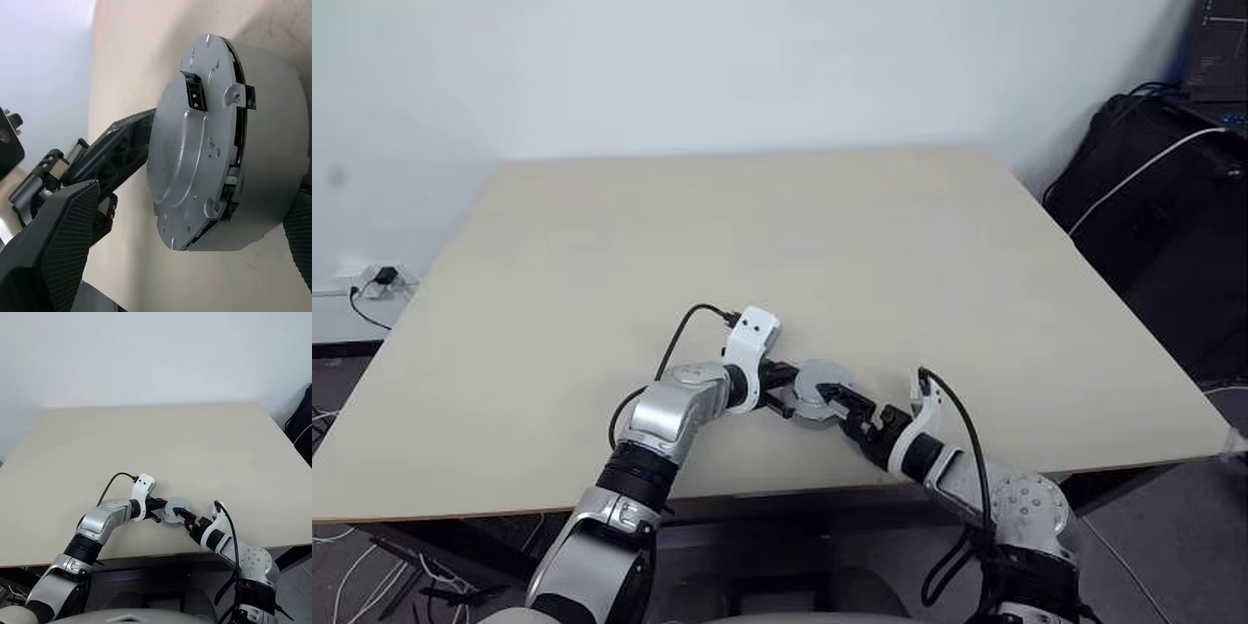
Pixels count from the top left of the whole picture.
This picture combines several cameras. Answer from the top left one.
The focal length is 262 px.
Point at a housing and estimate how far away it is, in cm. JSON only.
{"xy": [264, 159], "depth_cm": 7.4}
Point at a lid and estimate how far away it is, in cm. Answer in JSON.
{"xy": [188, 166], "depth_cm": 9.2}
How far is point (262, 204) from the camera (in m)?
0.079
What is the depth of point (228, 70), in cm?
7.7
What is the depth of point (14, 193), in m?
0.143
